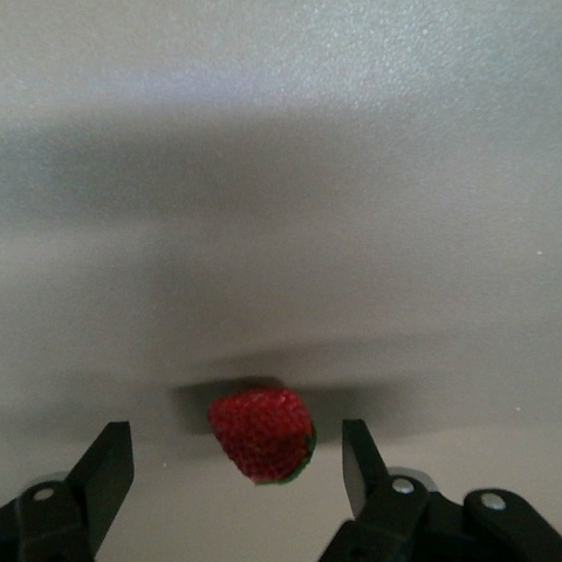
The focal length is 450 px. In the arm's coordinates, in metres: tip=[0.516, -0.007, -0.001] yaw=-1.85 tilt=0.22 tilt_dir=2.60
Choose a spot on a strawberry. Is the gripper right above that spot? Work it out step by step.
Strawberry: pixel (260, 434)
Where the gripper would land: (238, 447)
Offset right in the picture ≈ 0.009 m
Offset up in the picture ≈ 0.015 m
Picture right, in the arm's axes = (cos(yaw), sin(yaw)) = (cos(-1.85), sin(-1.85)) = (-0.276, -0.961)
Picture up, in the arm's axes = (-sin(yaw), cos(yaw)) = (0.961, -0.276)
Move = offset right * picture right + offset up * picture up = 0.009 * (-0.276, -0.961) + 0.015 * (0.961, -0.276) = (0.012, -0.013) m
Goal = tip + move = (0.516, -0.007) + (0.012, -0.013) = (0.528, -0.020) m
Length of the move = sqrt(0.012^2 + (-0.013)^2) = 0.018 m
Lined up (within 0.02 m)? 0.018 < 0.02, so yes
